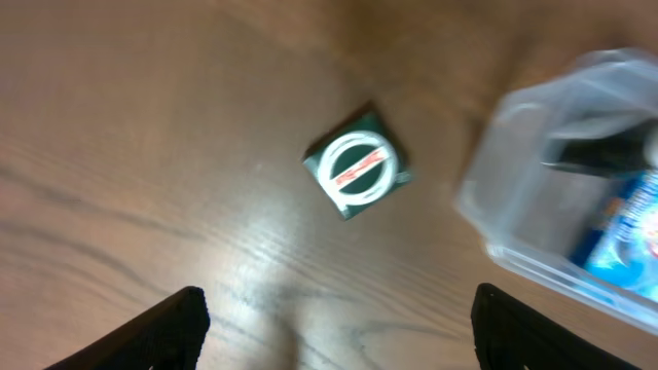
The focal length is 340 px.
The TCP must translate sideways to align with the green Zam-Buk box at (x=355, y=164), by 18 millimetres to the right.
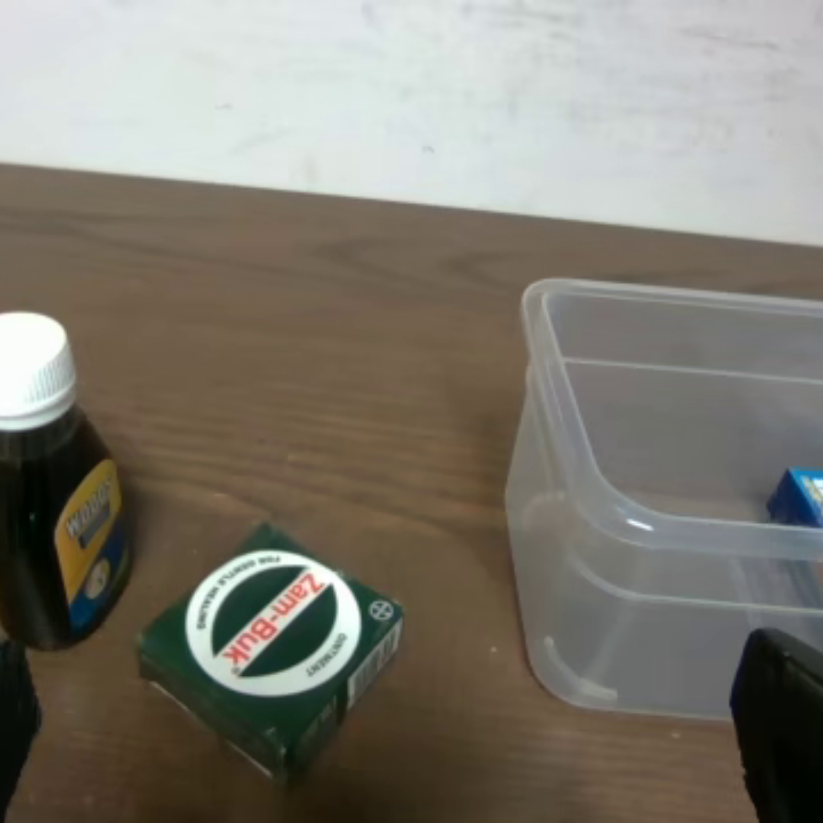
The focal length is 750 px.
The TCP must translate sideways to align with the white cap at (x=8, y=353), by 97 millimetres to the left.
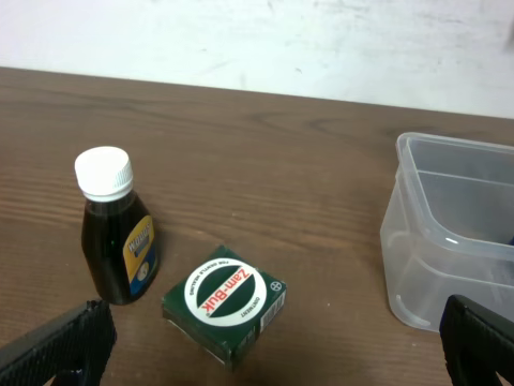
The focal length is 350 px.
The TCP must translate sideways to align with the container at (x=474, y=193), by 187 millimetres to the right.
